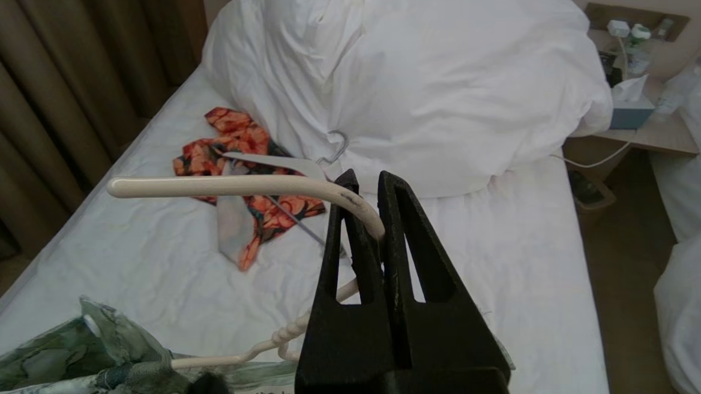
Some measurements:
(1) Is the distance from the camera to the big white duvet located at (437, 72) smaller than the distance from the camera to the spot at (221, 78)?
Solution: Yep
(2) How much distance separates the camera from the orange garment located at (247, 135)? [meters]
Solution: 1.014 meters, roughly.
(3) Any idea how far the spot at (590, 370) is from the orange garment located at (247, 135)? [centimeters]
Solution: They're about 91.4 centimeters apart.
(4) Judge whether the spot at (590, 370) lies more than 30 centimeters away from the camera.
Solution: Yep
